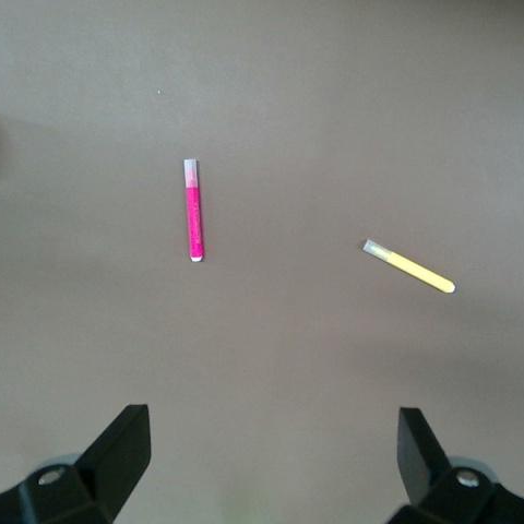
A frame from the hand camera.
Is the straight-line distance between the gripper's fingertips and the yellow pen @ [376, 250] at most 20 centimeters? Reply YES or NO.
NO
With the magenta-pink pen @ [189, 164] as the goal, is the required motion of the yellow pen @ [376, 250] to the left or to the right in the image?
left
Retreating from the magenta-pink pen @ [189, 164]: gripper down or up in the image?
down
